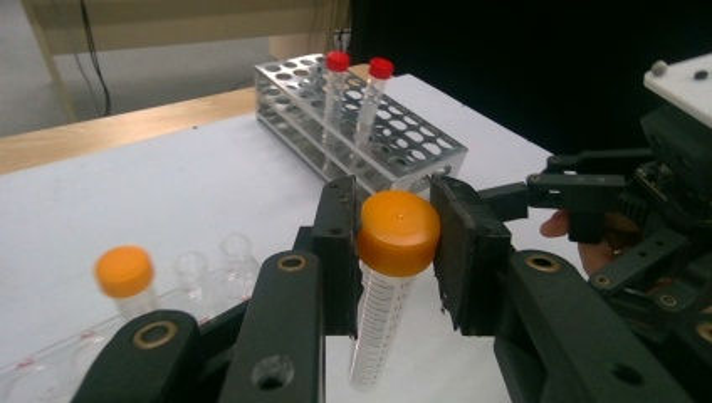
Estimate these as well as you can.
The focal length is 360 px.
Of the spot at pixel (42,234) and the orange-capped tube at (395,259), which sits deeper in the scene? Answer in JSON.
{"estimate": "spot at pixel (42,234)"}

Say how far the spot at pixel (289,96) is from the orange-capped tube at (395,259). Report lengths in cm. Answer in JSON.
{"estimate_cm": 33.3}

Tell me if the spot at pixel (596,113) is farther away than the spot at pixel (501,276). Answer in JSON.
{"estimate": true}

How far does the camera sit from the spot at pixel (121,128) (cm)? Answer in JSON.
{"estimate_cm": 44.5}

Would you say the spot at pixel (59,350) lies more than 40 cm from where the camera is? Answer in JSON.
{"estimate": false}

